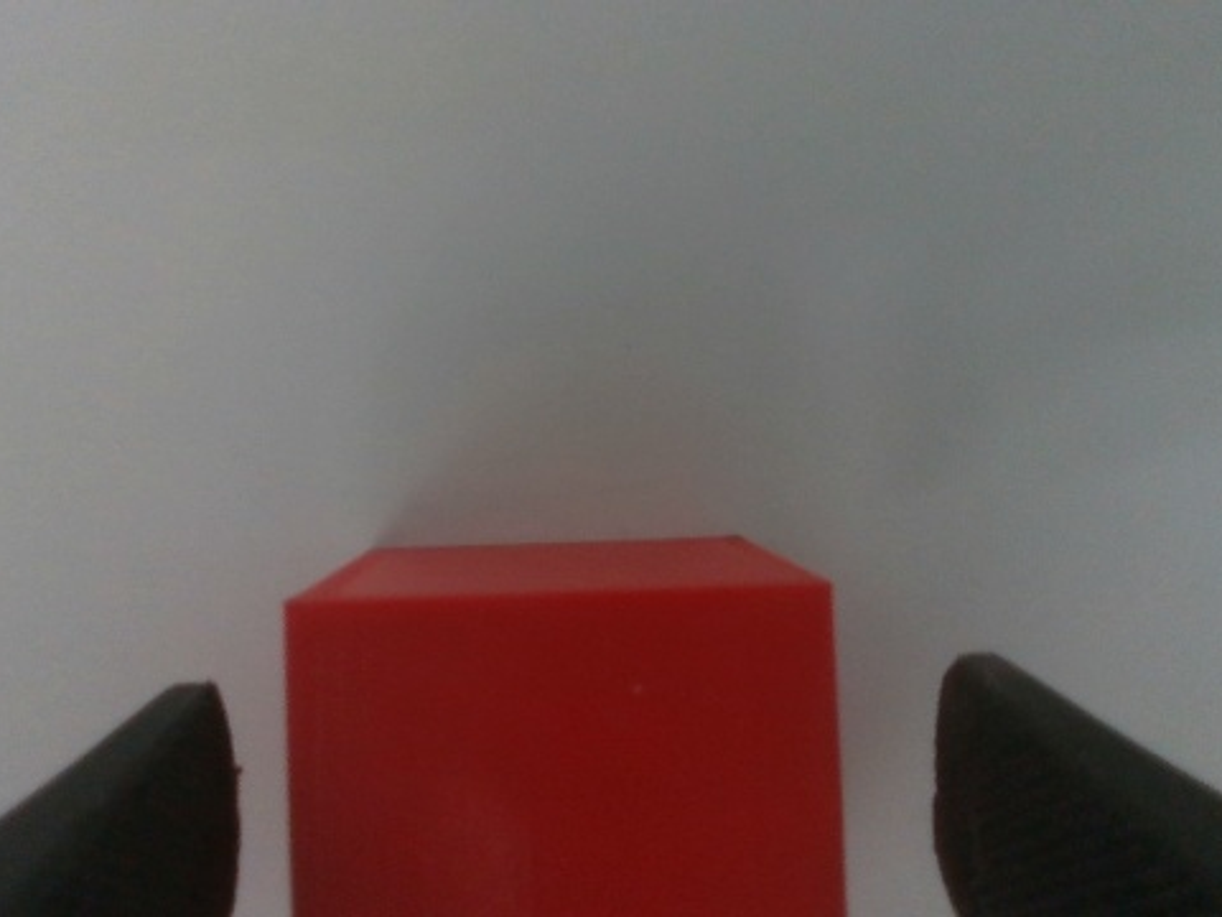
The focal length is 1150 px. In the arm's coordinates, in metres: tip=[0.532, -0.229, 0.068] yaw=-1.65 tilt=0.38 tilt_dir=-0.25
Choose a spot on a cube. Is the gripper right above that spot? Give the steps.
Cube: at (561, 727)
Spot straight below the gripper: (593, 747)
Gap right in the image ~ -0.003 m
Gap up in the image ~ 0.002 m
Image right, in the arm's axes = (cos(yaw), sin(yaw)) = (cos(-1.65), sin(-1.65)) = (-0.079, -0.997)
Image up, in the arm's axes = (-sin(yaw), cos(yaw)) = (0.997, -0.079)
Move = gap right * image right + gap up * image up = -0.003 * (-0.079, -0.997) + 0.002 * (0.997, -0.079) = (0.002, 0.003) m
Target = tip + move = (0.532, -0.229) + (0.002, 0.003) = (0.534, -0.226) m
Length of the move = sqrt(0.002**2 + 0.003**2) = 0.004 m
Lined up (within 0.02 m)? 0.004 < 0.02, so yes
